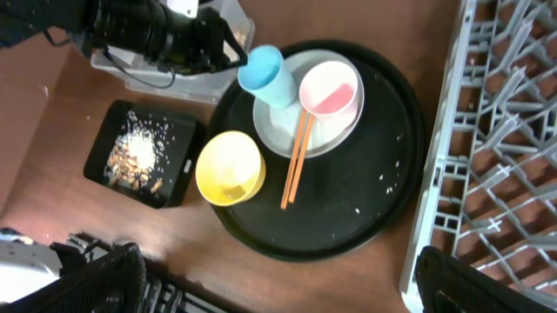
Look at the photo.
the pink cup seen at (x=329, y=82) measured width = 8.2 cm
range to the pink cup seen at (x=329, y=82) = 40.4 cm
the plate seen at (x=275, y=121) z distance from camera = 49.0 cm
